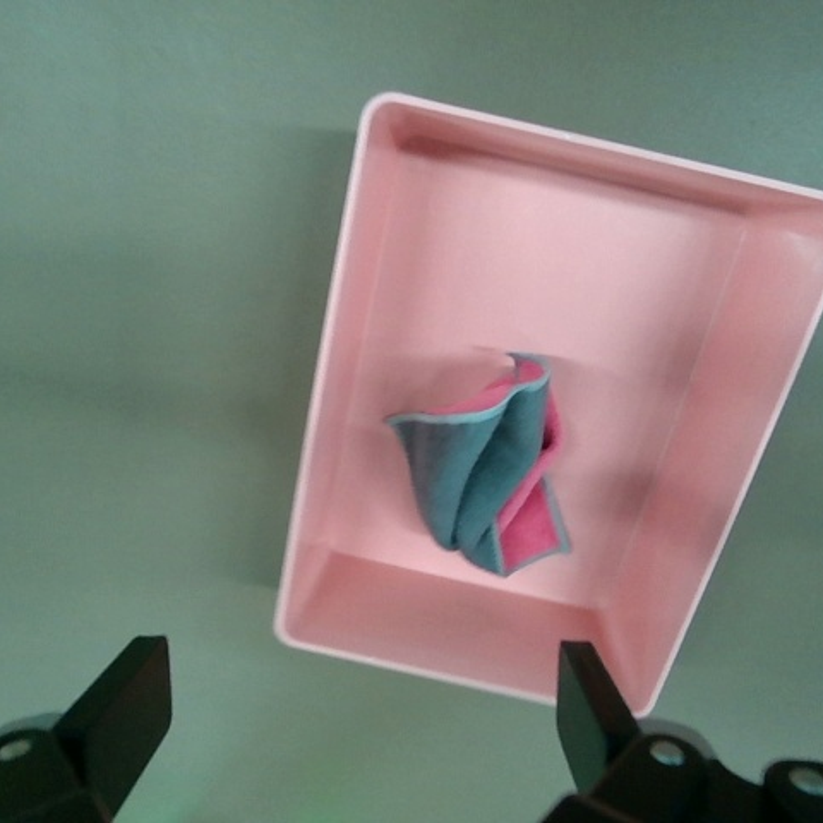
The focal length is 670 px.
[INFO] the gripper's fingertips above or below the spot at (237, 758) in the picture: Above
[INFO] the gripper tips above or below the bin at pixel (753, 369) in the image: Below
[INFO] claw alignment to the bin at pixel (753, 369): Right by 205 mm, then up by 60 mm
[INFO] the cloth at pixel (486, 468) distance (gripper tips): 251 mm
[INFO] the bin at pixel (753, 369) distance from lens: 374 mm
